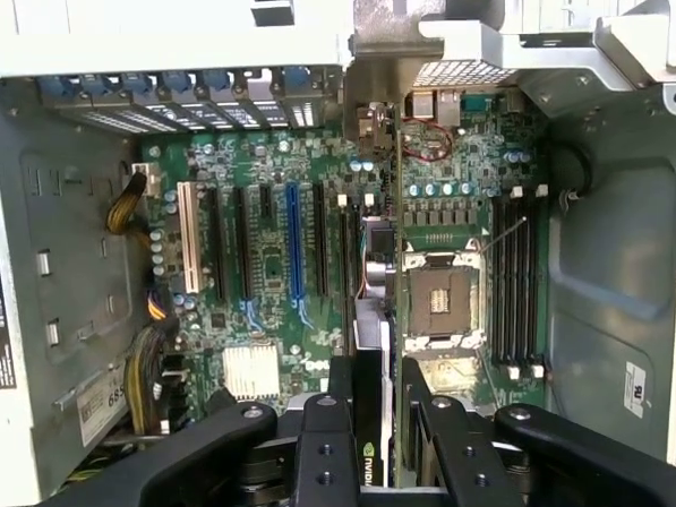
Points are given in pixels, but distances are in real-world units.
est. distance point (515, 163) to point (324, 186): 15.3 centimeters
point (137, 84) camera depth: 22.5 centimeters
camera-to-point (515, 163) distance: 35.3 centimeters
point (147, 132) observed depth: 33.4 centimeters
